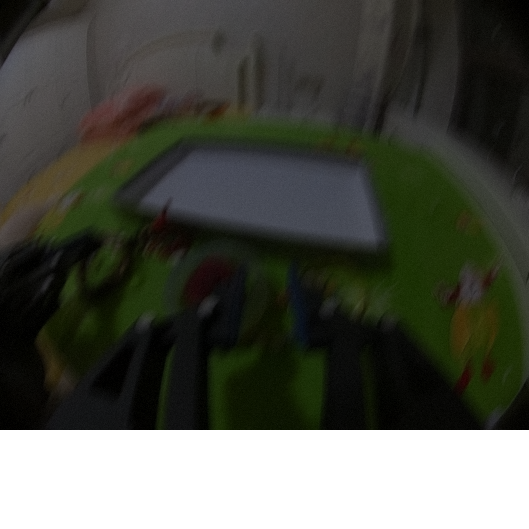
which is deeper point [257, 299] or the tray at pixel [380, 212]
That's the tray at pixel [380, 212].
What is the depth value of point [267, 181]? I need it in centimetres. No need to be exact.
26 cm, roughly.
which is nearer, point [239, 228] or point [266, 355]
Point [266, 355].
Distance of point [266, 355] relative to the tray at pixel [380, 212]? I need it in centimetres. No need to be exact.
Roughly 16 cm.
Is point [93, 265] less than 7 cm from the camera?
Nope
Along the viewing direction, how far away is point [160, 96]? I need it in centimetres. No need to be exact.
I'd say 128 cm.
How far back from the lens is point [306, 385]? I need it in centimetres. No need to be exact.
Roughly 10 cm.
